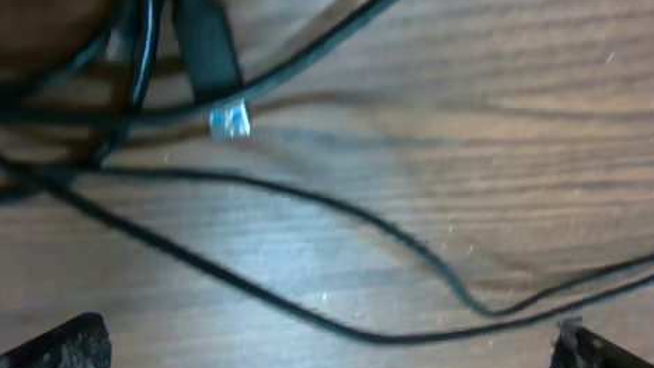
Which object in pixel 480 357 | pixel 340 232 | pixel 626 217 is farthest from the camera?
pixel 480 357

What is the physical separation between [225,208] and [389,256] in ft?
0.226

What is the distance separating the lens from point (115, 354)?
0.620ft

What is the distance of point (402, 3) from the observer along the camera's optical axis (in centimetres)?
13.2

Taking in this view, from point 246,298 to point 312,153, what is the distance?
0.228 ft

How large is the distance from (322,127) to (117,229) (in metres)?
0.079

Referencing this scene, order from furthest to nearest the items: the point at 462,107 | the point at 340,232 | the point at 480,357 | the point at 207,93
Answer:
the point at 480,357, the point at 340,232, the point at 462,107, the point at 207,93

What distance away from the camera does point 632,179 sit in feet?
0.606

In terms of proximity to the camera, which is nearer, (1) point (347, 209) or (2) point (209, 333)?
(1) point (347, 209)

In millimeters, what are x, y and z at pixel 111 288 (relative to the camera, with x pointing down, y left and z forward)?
(39, 80, 170)

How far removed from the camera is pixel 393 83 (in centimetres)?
14.5

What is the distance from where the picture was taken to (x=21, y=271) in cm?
16.0

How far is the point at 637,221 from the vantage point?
0.652 ft

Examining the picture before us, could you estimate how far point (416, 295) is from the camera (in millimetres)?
200

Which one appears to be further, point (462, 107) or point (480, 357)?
point (480, 357)

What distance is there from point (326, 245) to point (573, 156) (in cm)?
10.1

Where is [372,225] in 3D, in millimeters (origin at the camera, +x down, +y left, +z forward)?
(16, -18, 175)

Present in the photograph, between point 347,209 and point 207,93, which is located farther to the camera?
point 347,209

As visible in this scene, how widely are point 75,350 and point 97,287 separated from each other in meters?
0.093

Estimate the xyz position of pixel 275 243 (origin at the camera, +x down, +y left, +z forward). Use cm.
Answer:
(2.2, 1.9, 17.2)

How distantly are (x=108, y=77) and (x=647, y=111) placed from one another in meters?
0.186

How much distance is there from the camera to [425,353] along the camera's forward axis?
22.4 centimetres

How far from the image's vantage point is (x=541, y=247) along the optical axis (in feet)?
0.647
